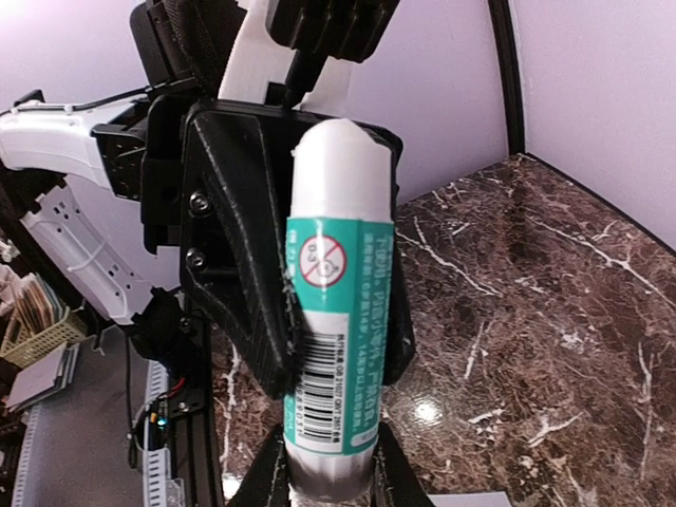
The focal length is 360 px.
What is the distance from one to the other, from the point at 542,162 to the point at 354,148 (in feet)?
2.41

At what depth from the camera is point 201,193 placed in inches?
4.16

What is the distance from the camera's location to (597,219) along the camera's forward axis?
0.48 m

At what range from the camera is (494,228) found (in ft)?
1.78

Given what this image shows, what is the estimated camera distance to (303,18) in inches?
3.48

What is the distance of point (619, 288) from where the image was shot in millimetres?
378

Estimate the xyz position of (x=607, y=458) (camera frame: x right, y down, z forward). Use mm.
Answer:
(282, 206, 248)

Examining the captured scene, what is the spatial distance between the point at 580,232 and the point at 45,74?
2.898 ft

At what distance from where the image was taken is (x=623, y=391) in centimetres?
28.9

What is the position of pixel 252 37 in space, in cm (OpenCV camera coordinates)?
(-2.7, -7.9, 11.4)

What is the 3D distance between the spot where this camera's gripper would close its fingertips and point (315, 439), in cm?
2.4

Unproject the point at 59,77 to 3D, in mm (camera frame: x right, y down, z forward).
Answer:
(-427, -281, 418)

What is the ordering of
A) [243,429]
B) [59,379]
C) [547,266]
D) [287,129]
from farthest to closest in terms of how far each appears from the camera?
1. [59,379]
2. [547,266]
3. [243,429]
4. [287,129]

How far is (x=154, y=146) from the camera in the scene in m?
0.12

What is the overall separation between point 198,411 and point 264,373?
461 millimetres

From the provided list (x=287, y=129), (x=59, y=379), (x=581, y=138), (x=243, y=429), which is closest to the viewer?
(x=287, y=129)

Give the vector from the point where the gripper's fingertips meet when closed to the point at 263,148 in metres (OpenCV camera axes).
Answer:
(-0.019, -0.082, 0.005)

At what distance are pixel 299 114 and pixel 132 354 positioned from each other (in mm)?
635

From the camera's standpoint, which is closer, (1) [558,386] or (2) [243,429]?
(1) [558,386]

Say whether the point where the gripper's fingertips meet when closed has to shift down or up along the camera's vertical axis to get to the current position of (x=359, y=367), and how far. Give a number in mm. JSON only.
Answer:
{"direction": "up", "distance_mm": 29}

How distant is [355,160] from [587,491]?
0.39 meters

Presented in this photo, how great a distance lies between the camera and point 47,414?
53.2 centimetres

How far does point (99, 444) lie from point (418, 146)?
2.547ft

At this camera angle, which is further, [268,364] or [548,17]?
[548,17]

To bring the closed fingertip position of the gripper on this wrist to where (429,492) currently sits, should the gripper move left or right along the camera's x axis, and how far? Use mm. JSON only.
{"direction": "right", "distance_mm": 101}

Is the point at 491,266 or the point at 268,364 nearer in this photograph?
the point at 268,364

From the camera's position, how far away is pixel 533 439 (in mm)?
300
